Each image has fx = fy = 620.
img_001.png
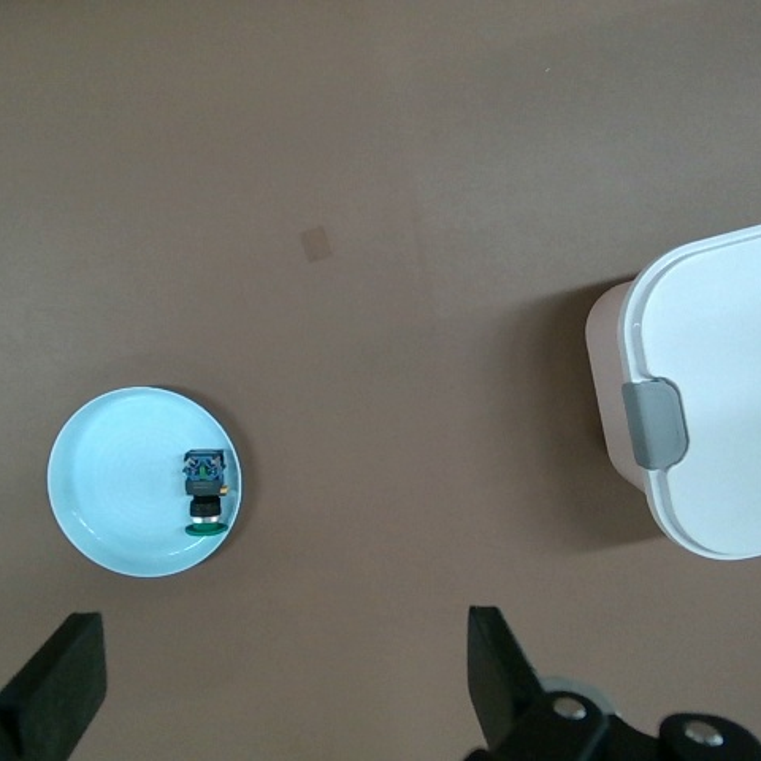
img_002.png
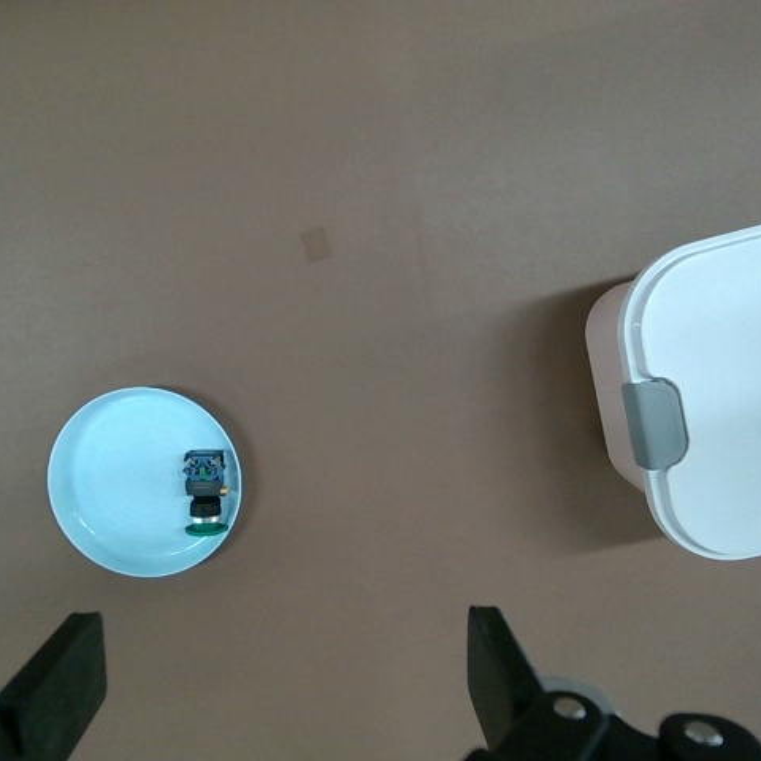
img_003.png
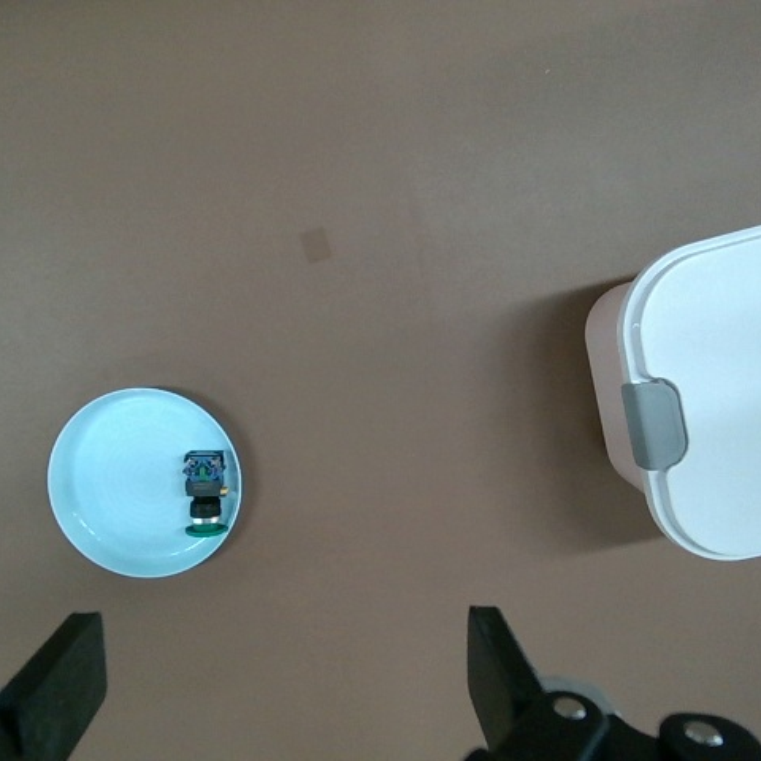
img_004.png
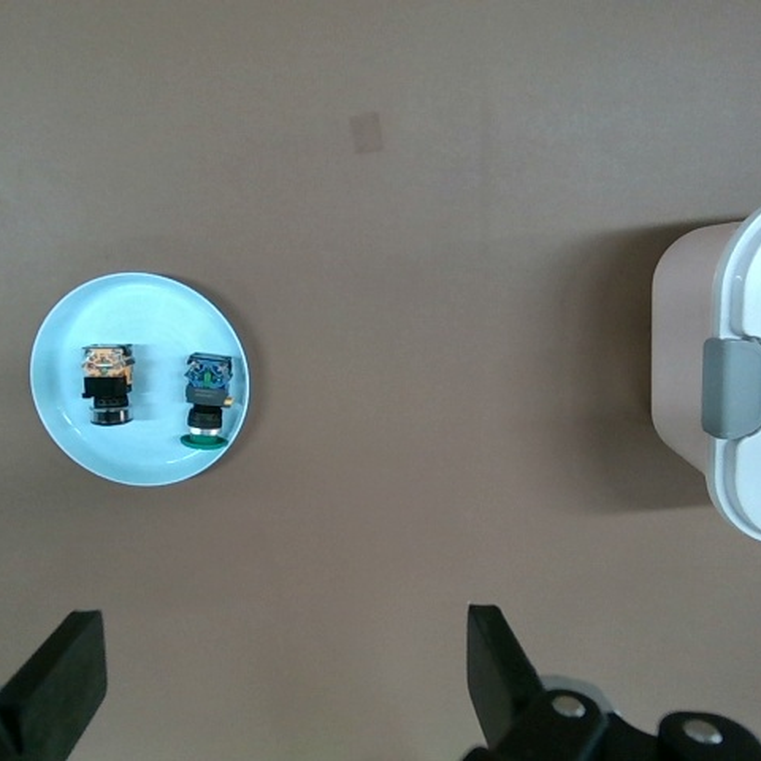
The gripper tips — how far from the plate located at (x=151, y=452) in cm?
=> 40.9 centimeters
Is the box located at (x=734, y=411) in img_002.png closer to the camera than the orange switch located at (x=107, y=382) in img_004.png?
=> yes
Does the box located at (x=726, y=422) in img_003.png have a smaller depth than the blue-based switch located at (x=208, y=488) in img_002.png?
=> yes
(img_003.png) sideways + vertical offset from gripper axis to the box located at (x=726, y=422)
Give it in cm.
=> right 29.1 centimeters, up 1.4 centimeters
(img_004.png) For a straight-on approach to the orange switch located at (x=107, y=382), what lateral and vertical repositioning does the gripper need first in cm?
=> left 17.2 centimeters, up 3.6 centimeters
